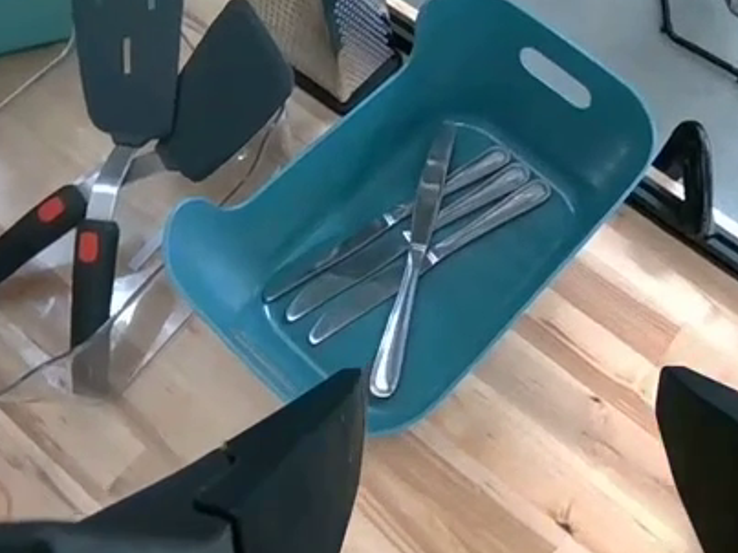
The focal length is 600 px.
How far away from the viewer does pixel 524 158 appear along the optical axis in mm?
463

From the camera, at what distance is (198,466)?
7.2cm

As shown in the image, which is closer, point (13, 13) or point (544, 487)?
point (544, 487)

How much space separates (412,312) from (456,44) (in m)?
0.19

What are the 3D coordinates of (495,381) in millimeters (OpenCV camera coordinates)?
(91, 75, 416)

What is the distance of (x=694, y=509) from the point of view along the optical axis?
0.277 feet

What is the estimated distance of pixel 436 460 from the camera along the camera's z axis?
402 mm

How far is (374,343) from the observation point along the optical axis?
1.414 ft

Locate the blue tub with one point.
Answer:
(497, 101)

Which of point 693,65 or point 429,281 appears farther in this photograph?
point 693,65

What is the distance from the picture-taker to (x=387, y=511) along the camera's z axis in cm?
39.4

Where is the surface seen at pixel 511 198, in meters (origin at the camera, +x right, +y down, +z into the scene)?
(0.113, -0.061, 0.455)

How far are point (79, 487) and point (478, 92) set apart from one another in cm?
39.4

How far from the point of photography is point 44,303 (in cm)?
47.3

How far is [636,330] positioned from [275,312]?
0.27 m

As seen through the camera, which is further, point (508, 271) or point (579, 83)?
point (508, 271)

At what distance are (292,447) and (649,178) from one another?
45.0 centimetres

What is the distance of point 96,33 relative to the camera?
0.43m
